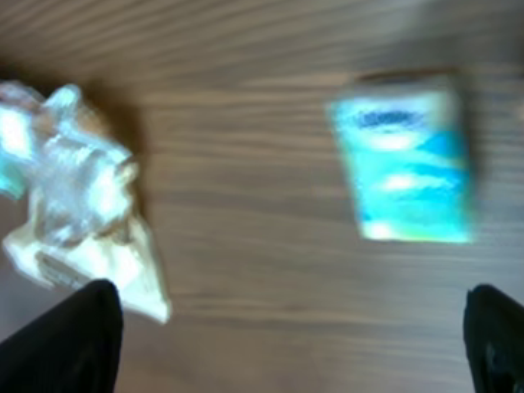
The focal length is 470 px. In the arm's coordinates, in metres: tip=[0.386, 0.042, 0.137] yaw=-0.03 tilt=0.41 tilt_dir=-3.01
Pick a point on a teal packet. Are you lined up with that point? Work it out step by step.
Teal packet: pixel (396, 114)
Where the gripper would land: (419, 94)
Error right in the picture ~ -0.008 m
Error up in the picture ~ -0.009 m
Picture right, in the arm's axes = (cos(yaw), sin(yaw)) = (cos(-0.03), sin(-0.03)) = (1.000, -0.030)
Picture up, in the arm's axes = (-sin(yaw), cos(yaw)) = (0.030, 1.000)
Move = error right * picture right + error up * picture up = -0.008 * (1.000, -0.030) + (-0.009) * (0.030, 1.000) = (-0.008, -0.009) m
Goal = tip + move = (0.386, 0.042) + (-0.008, -0.009) = (0.378, 0.033) m
Distance to move = sqrt((-0.008)**2 + (-0.009)**2) = 0.012 m
Lined up (within 0.02 m)? 0.012 < 0.02, so yes
